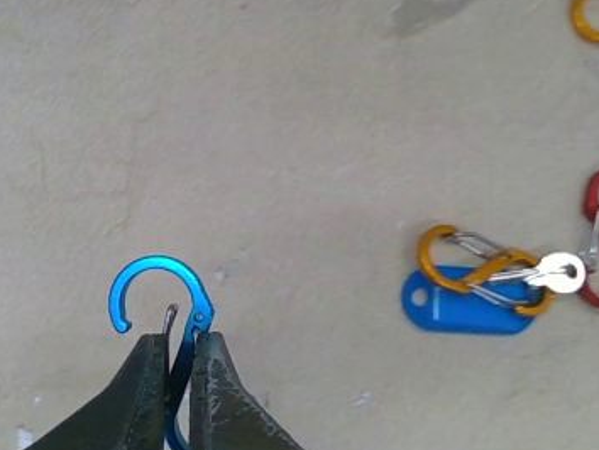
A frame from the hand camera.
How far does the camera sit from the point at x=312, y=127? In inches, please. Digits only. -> 8.8
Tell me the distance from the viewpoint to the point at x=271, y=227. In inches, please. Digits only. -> 8.5
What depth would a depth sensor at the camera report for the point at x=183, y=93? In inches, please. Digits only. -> 8.4
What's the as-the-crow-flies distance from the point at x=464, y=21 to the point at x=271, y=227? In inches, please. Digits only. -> 4.0
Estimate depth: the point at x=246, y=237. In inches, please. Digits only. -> 8.4
